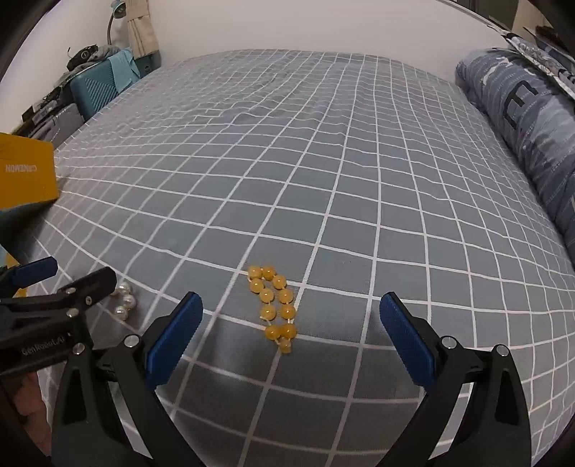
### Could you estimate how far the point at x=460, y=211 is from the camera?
around 21.2 cm

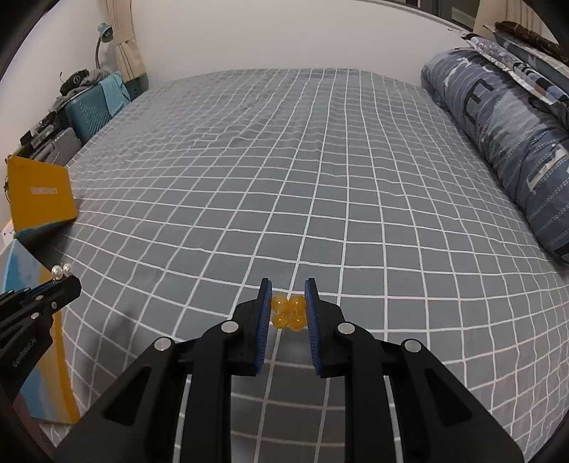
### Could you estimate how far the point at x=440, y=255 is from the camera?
around 23.5 cm

